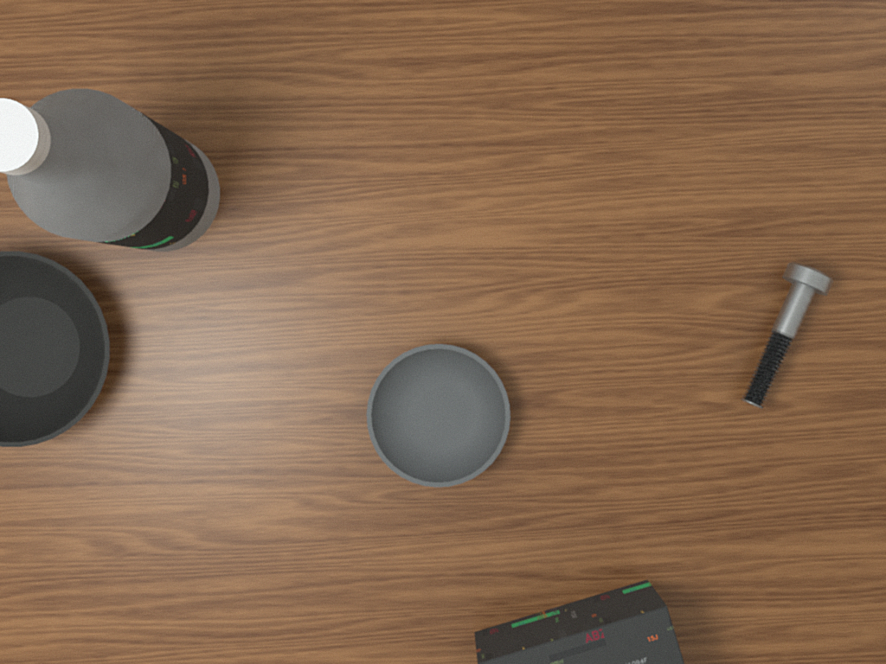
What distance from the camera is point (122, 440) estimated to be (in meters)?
0.83

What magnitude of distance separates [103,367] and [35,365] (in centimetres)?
6.4

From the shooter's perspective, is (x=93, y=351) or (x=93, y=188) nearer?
(x=93, y=188)

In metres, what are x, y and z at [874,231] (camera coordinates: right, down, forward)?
(0.282, -0.066, 0.827)

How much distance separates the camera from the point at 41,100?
633 millimetres

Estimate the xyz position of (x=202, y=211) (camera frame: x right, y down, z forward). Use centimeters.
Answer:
(-14.8, -7.4, 77.9)

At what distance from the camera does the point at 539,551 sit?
833 millimetres

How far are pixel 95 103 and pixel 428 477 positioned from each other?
0.32 m

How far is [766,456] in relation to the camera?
32.72 inches

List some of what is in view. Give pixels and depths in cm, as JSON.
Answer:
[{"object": "bottle", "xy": [105, 172], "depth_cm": 60.5}, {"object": "bowl", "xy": [438, 415], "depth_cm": 82.6}]

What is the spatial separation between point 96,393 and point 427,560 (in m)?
0.24

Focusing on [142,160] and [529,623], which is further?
[529,623]

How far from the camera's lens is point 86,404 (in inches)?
31.20

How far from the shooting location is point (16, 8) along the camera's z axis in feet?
2.70

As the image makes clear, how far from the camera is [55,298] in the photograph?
820 mm

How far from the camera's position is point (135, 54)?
82.3 centimetres

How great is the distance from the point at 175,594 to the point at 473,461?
21.6 cm
